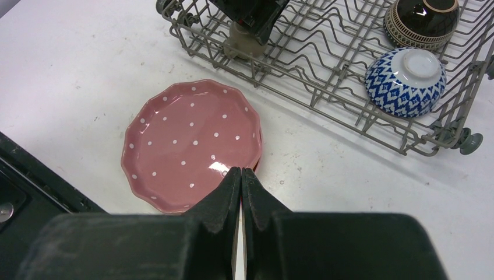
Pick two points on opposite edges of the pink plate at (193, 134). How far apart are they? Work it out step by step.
True size ~ 19.3 cm
Edges: (128, 180), (248, 103)
Size in the image = sqrt((248 - 128)**2 + (180 - 103)**2) = 143 px
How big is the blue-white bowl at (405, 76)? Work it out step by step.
True size ~ 10.4 cm
Edges: (406, 48), (406, 117)
Size in the image = 117 - 48 = 69 px
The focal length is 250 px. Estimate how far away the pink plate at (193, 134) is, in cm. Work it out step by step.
Distance from the camera = focal length * true size / size in the image = 250 * 19.3 / 143 = 33.7 cm
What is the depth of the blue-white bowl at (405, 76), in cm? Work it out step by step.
Distance from the camera = focal length * true size / size in the image = 250 * 10.4 / 69 = 37.7 cm
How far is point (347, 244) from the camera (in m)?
0.03
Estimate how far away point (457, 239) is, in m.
0.33
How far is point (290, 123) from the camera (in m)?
0.41
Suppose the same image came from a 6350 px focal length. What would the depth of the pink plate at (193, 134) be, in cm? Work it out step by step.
Distance from the camera = focal length * true size / size in the image = 6350 * 19.3 / 143 = 857.0 cm
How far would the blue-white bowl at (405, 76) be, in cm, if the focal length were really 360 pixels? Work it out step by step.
Distance from the camera = focal length * true size / size in the image = 360 * 10.4 / 69 = 54.3 cm
